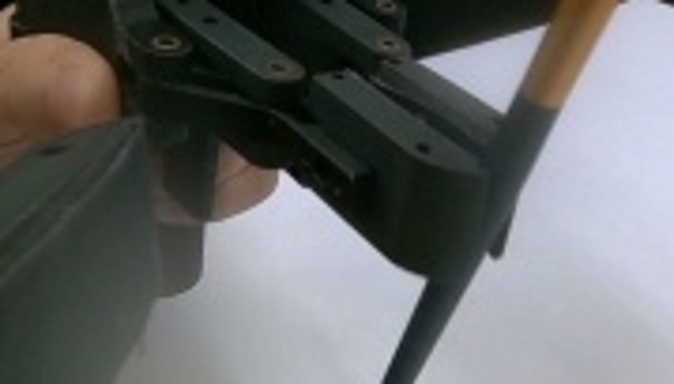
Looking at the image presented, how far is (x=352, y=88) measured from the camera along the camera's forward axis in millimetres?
147

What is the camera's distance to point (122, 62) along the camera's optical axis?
162 mm

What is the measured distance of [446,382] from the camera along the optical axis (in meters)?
0.326

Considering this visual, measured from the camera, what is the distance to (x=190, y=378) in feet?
1.156

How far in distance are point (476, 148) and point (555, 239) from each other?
264 mm

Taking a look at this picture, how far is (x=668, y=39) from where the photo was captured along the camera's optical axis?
0.561 m

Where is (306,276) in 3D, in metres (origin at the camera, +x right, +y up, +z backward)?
(-0.012, -0.039, -0.396)

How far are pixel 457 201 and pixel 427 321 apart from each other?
33mm

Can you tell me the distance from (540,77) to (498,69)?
1.490 feet

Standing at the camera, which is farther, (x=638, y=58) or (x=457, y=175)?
(x=638, y=58)

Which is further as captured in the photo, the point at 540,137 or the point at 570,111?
the point at 570,111

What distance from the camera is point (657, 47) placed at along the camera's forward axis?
21.71 inches

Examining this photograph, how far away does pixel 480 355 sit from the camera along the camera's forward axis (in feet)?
1.096

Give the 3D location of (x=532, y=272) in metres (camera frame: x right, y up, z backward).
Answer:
(0.090, -0.037, -0.371)

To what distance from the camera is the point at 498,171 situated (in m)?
0.128

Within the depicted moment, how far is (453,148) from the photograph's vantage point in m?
0.134

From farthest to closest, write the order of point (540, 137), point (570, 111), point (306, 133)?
point (570, 111)
point (306, 133)
point (540, 137)

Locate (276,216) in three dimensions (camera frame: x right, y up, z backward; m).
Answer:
(-0.030, -0.012, -0.443)

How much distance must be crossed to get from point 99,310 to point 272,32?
128mm

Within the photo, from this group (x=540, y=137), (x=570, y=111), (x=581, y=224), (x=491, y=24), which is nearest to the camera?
(x=540, y=137)

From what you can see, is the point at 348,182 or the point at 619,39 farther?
the point at 619,39

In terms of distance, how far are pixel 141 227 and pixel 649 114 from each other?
43.9 centimetres

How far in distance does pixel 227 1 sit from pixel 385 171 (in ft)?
0.261
